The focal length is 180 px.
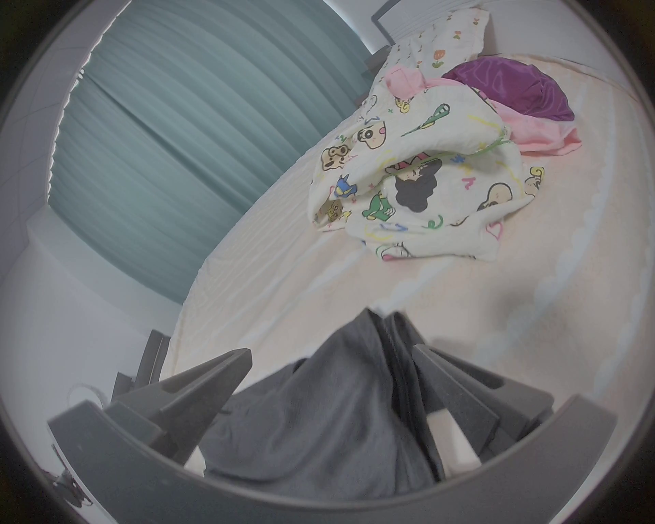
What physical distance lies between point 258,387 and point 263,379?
0.011 metres

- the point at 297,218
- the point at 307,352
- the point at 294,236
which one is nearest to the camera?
the point at 307,352

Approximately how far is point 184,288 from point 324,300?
2438mm

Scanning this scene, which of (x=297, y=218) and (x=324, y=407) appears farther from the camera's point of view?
(x=297, y=218)

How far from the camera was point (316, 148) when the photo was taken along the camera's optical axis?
0.819m

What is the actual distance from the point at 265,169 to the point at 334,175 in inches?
51.20

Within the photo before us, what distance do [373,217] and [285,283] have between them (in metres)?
0.168

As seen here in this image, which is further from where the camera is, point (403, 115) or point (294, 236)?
point (294, 236)

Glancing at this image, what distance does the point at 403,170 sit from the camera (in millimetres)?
143

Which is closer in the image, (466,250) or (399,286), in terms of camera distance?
(466,250)

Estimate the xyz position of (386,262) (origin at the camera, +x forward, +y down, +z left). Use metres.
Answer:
(0.175, 0.000, -0.061)

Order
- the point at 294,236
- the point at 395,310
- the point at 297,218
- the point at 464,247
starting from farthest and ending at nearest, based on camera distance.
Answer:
the point at 297,218, the point at 294,236, the point at 395,310, the point at 464,247

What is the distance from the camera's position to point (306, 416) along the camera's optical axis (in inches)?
4.67

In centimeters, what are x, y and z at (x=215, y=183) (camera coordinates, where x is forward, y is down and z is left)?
(122.2, -64.7, 91.0)

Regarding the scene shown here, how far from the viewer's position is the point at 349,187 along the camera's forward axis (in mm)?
192

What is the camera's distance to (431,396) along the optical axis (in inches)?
3.32

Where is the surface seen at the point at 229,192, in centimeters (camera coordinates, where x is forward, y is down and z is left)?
(130.3, -58.7, 81.0)

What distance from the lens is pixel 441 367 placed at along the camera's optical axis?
61 mm

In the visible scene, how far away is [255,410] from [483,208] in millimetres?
284

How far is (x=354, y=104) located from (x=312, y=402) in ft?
5.404

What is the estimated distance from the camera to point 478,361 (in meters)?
0.083

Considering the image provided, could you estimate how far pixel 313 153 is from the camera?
0.775 meters

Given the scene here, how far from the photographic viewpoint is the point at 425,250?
0.137 metres
